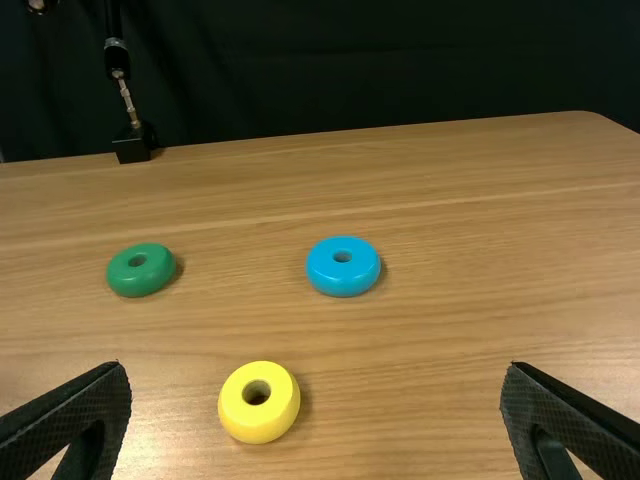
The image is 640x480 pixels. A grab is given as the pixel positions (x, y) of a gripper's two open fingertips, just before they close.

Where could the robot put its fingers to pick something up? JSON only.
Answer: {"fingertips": [[295, 273], [392, 270]]}

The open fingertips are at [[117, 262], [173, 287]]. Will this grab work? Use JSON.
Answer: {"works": true}

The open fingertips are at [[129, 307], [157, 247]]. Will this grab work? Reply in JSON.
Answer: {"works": true}

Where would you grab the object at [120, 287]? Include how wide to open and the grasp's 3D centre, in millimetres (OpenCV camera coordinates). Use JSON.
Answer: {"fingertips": [[97, 293], [186, 258]], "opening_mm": 80, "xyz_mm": [-153, 30, 349]}

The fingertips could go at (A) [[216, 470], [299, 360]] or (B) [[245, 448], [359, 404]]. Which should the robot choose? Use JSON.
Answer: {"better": "A", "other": "finger_hits_object"}

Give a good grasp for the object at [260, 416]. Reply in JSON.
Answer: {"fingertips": [[204, 430], [315, 389]]}

